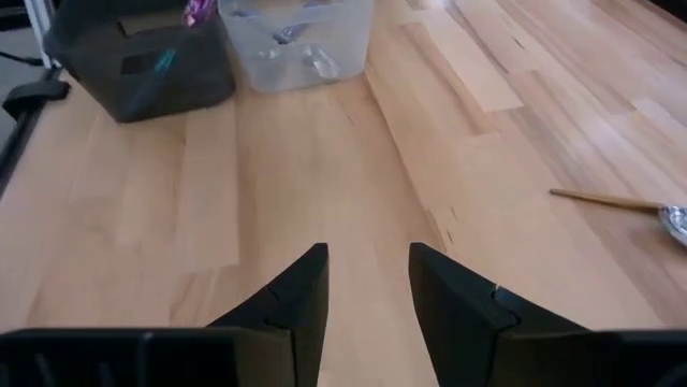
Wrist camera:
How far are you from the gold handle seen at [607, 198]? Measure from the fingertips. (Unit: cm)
25.1 centimeters
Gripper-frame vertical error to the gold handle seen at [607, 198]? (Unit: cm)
down by 4.0 centimeters
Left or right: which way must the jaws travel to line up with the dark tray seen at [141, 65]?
left
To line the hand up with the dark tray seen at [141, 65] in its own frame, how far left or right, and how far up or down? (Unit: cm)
left by 18.3 centimeters, up by 5.6 centimeters
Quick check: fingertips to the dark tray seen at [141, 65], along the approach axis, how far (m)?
0.220 meters
